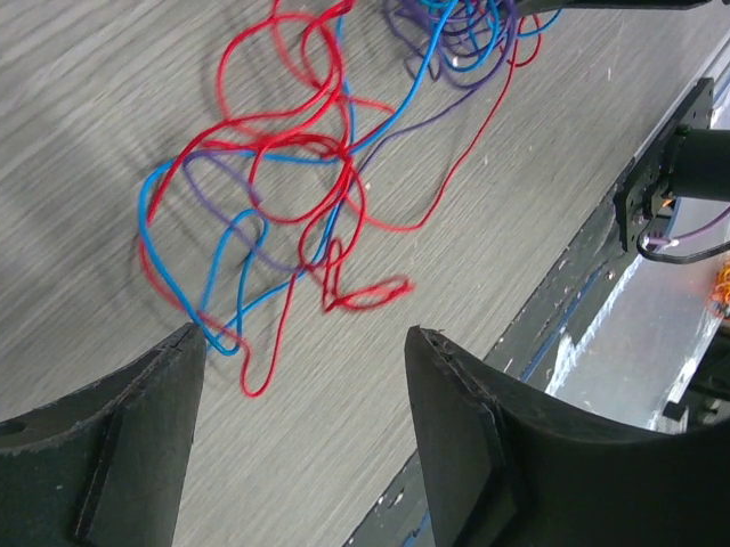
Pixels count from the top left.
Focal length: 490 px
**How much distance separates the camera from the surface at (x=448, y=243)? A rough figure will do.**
Roughly 0.28 m

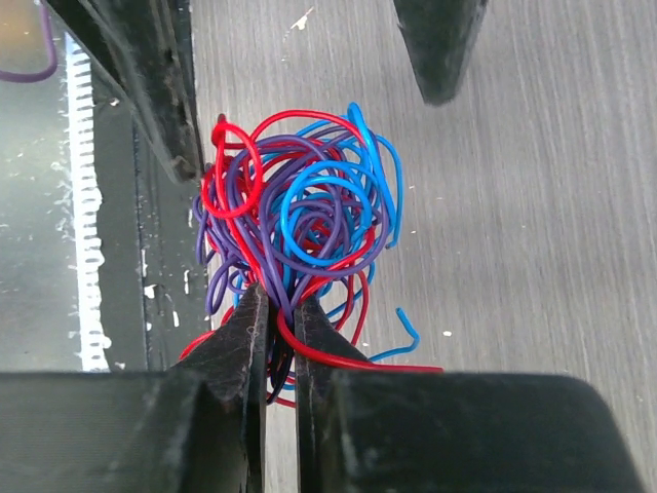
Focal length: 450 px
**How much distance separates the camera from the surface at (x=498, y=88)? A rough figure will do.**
Roughly 0.34 m

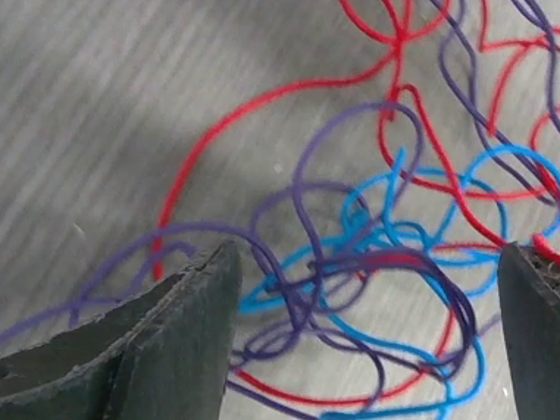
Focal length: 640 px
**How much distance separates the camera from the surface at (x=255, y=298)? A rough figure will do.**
Roughly 0.18 m

